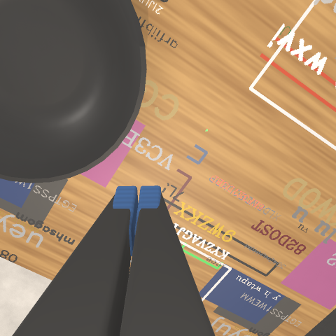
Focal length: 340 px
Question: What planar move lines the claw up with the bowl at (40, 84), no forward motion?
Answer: Left 73 millimetres and up 14 millimetres.

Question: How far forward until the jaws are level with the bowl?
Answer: About 119 millimetres.

